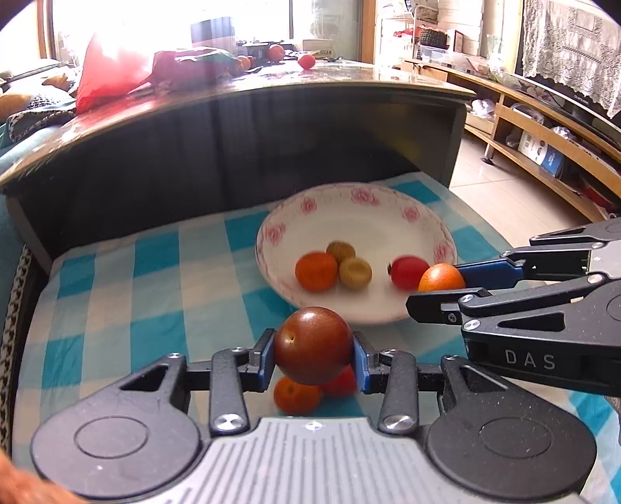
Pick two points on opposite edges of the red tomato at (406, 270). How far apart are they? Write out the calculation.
Actual span ≈ 3.0 cm
Edge pixels: (397, 287), (414, 256)
Span in the image = √((414 - 397)² + (287 - 256)²) = 35 px
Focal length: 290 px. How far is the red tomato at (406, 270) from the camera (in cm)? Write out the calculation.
Depth = focal length × actual span / span in the image = 290 × 3.0 / 35 = 24.9 cm
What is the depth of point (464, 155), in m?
1.192
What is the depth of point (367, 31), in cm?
198.6
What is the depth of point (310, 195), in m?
0.307
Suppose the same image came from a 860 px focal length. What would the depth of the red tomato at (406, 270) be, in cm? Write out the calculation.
Depth = focal length × actual span / span in the image = 860 × 3.0 / 35 = 73.7 cm
